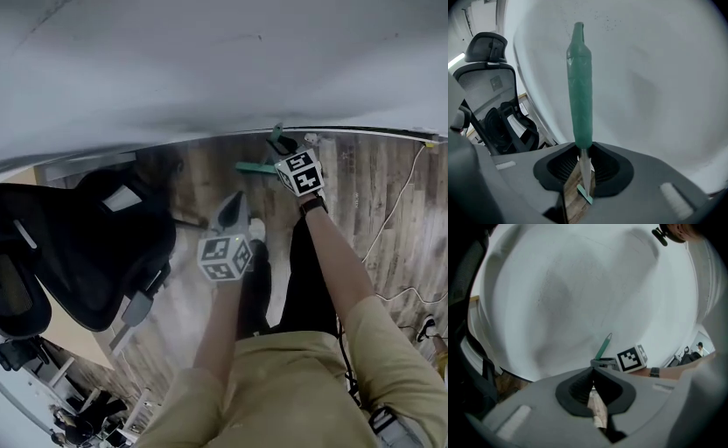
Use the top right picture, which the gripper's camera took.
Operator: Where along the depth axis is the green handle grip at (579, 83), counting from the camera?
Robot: approximately 6.4cm
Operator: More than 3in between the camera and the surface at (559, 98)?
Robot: yep
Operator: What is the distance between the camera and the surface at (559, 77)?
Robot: approximately 15.9cm
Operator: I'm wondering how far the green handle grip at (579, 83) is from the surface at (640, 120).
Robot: approximately 10.6cm
